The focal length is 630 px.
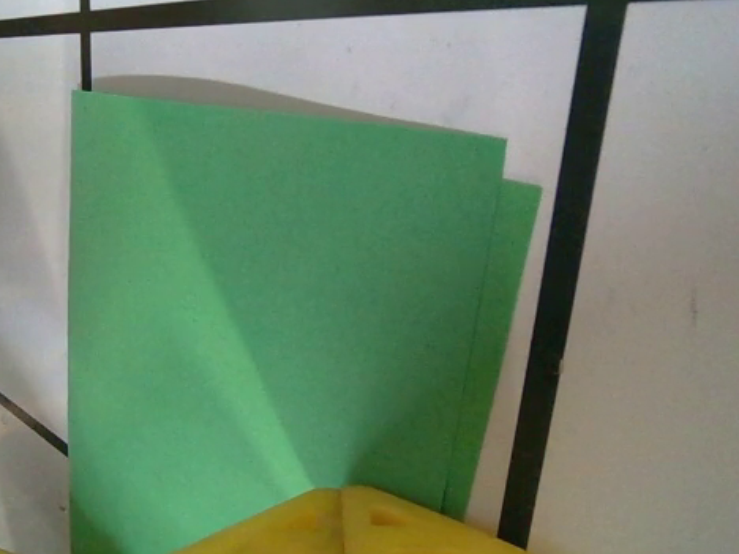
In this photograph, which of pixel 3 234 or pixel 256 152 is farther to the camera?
pixel 3 234

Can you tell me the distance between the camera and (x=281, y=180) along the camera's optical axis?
9.2 cm

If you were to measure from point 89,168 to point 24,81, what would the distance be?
0.04 metres

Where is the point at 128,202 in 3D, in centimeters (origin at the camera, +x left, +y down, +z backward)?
(4.6, -1.4, -11.7)

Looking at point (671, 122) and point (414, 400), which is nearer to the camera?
point (671, 122)

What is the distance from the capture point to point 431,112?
0.251ft

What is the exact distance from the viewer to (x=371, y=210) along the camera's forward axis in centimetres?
8.3

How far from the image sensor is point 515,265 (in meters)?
0.07

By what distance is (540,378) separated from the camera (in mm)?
73

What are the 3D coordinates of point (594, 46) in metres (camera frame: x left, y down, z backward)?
(-0.023, -0.023, -0.065)

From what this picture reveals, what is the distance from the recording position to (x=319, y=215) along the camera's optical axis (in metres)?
0.09

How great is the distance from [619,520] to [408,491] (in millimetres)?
28

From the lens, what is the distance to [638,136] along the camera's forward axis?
63 millimetres

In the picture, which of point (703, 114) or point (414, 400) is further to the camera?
point (414, 400)

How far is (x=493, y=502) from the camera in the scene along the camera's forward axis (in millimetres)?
79

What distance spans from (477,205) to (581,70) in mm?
18

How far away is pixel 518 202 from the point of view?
72 mm

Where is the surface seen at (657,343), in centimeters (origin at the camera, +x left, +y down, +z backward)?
(-2.9, 0.7, -6.5)

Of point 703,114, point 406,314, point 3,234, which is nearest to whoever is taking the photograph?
point 703,114

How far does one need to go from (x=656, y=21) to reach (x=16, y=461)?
0.621 ft

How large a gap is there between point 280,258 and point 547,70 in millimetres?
46

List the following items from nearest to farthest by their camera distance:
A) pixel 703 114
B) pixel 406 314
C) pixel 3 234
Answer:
pixel 703 114 → pixel 406 314 → pixel 3 234

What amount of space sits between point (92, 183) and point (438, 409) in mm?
86
